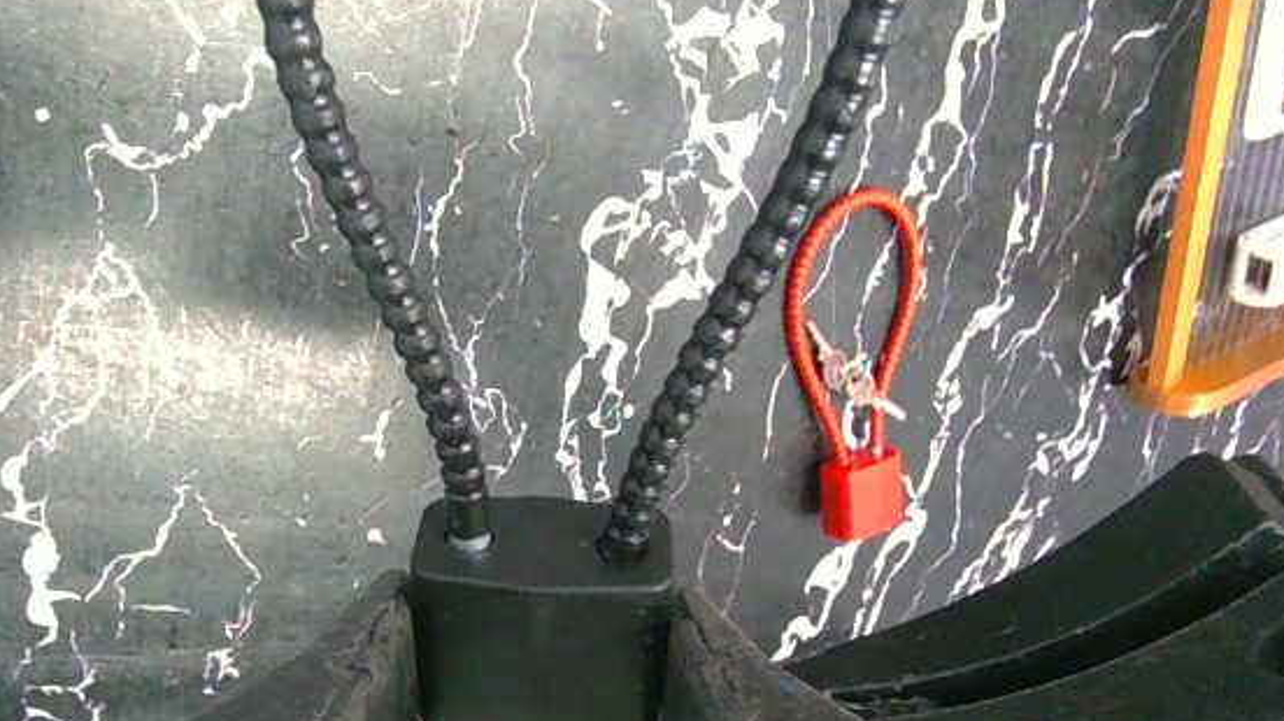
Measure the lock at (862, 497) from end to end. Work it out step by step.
Physical size ≈ 3.6 cm
Edges: (860, 449), (865, 538)
Size in pixels = √((865 - 860)² + (538 - 449)²) = 89 px
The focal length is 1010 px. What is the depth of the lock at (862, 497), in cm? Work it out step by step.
Depth = focal length × physical size / size in pixels = 1010 × 3.6 / 89 = 40.9 cm
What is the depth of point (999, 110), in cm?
38.3
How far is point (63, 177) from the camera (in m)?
0.245
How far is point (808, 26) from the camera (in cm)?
32.8
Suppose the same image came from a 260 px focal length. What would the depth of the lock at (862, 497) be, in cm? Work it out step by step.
Depth = focal length × physical size / size in pixels = 260 × 3.6 / 89 = 10.5 cm
